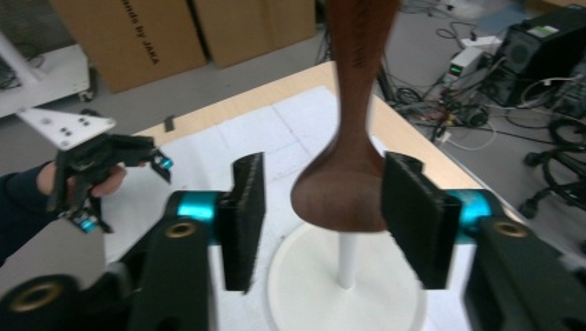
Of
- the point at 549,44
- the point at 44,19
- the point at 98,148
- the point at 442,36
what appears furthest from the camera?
the point at 44,19

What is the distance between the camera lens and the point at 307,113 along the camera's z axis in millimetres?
621

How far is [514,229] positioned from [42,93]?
2.40 m

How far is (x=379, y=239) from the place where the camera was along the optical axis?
420mm

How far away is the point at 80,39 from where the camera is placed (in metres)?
1.55

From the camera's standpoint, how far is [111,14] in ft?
5.06

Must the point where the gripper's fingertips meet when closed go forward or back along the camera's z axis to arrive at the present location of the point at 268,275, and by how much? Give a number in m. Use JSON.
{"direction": "forward", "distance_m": 0.294}

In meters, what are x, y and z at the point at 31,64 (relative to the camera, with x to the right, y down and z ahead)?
(-1.812, -0.702, 2.069)

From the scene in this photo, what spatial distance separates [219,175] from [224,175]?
1.0 centimetres

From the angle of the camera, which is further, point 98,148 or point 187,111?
point 187,111

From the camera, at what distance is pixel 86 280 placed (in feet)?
3.66

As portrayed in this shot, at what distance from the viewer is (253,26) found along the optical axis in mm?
1822

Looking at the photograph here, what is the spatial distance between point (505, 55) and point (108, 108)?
2089 millimetres

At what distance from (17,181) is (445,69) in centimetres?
180.4

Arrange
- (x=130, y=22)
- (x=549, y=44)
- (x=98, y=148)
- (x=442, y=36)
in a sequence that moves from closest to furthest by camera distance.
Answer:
(x=98, y=148) → (x=549, y=44) → (x=130, y=22) → (x=442, y=36)

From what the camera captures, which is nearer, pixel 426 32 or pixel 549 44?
pixel 549 44

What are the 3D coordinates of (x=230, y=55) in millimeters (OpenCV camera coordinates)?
(-392, -688, 1883)

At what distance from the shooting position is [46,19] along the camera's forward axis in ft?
7.11

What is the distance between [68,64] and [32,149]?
73.5cm

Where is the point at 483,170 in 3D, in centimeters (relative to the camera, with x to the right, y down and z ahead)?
(76.8, 2.1, 120.4)

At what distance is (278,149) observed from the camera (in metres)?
0.57

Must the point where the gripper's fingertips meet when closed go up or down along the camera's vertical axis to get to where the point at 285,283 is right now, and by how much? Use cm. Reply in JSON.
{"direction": "down", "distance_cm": 15.0}

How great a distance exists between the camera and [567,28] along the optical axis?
1179 millimetres

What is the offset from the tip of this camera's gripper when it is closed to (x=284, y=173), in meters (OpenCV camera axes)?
(-0.024, 0.007, 0.418)

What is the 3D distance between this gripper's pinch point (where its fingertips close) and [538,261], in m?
0.07

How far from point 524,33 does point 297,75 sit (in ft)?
3.55

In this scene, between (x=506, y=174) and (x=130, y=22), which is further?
(x=130, y=22)
